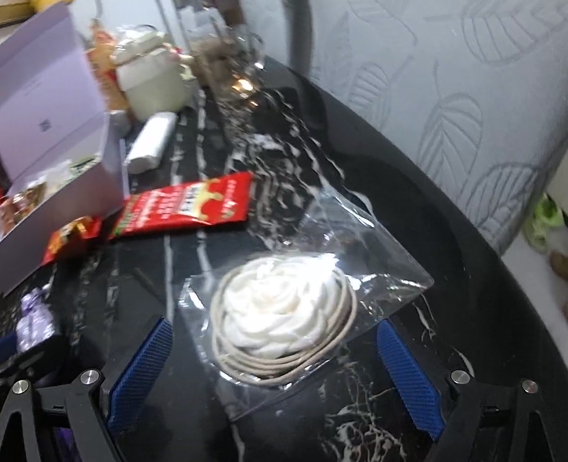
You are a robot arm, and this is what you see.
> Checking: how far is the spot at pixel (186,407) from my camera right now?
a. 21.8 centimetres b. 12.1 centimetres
b
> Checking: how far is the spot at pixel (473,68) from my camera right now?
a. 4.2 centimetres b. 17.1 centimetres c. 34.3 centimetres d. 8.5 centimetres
b
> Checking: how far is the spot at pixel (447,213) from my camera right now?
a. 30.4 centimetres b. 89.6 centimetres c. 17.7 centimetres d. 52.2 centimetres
c
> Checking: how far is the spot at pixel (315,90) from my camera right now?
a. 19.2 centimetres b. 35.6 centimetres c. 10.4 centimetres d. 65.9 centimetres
b
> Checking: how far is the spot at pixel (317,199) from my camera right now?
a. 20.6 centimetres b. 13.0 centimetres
a
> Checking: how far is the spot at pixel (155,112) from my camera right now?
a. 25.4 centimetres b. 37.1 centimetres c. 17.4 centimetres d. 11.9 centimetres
b
